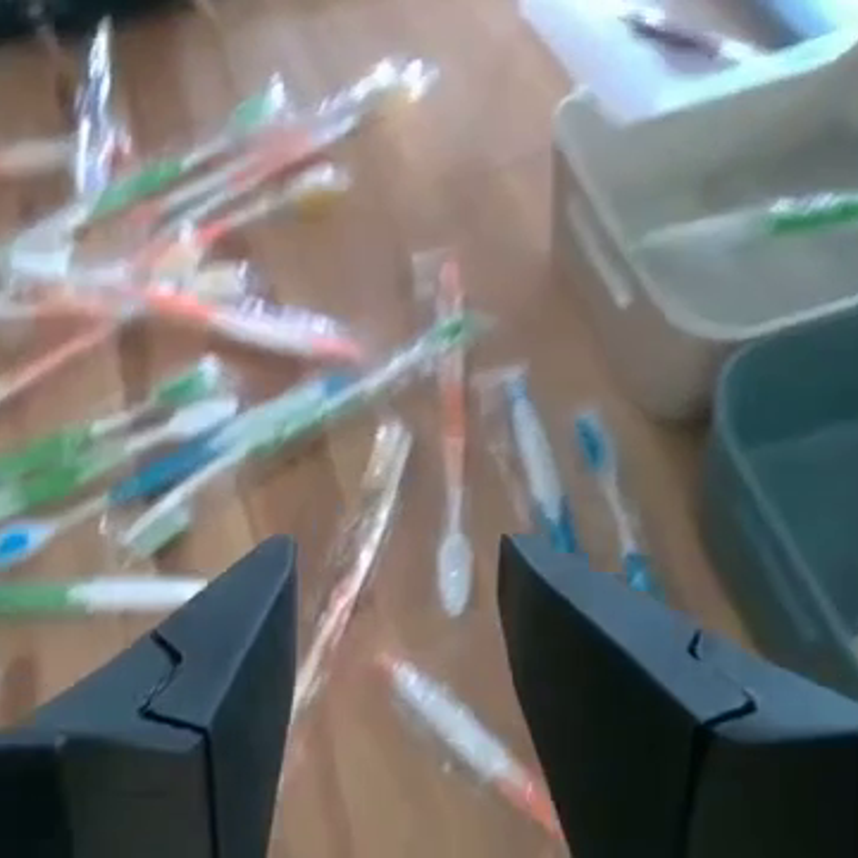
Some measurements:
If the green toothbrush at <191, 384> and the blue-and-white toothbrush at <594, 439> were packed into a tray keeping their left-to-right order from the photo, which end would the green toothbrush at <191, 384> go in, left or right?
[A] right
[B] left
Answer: B
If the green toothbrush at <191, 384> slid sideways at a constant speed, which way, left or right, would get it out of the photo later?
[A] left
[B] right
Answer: B
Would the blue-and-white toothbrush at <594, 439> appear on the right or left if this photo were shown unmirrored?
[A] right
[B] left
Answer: A
